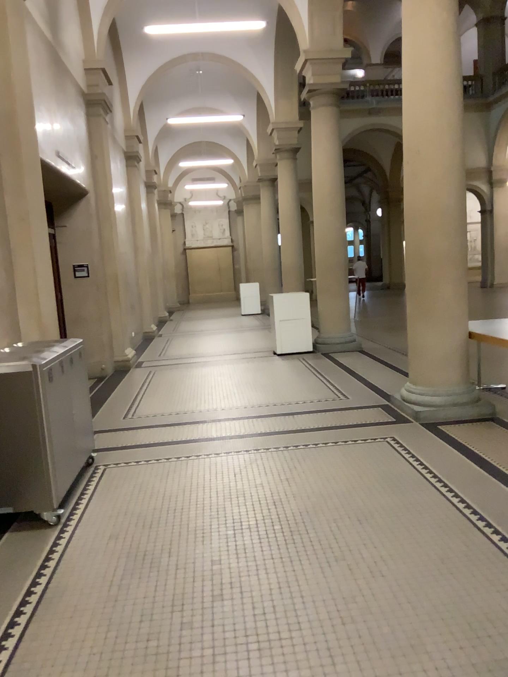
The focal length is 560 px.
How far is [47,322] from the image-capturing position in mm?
4992

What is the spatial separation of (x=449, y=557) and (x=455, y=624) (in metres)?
0.50

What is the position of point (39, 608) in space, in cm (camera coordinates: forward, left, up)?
(255, 98, -123)

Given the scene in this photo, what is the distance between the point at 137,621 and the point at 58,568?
0.70 meters

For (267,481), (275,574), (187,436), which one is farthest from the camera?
(187,436)

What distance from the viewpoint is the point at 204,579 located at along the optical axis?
2686 mm

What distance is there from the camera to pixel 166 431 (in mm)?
4887

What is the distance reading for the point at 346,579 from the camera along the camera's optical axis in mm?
2607

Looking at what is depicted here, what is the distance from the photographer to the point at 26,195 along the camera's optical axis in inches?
181

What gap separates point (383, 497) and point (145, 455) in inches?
78.2

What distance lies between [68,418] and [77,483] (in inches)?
18.6

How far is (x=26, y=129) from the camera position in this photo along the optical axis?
457cm

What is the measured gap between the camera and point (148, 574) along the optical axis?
2.77m

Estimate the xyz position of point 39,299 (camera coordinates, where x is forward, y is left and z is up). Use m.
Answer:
(4.81, 1.85, 0.32)

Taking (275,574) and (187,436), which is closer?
(275,574)

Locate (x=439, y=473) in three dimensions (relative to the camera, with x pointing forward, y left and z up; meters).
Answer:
(3.74, -1.23, -0.91)

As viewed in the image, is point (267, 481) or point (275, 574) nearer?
point (275, 574)

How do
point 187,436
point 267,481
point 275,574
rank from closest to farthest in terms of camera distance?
point 275,574 → point 267,481 → point 187,436

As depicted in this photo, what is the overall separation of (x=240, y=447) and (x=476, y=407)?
213cm

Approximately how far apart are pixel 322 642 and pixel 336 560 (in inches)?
23.9

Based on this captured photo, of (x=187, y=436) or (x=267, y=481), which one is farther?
(x=187, y=436)

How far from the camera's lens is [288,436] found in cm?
473

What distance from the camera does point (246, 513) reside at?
11.1 feet
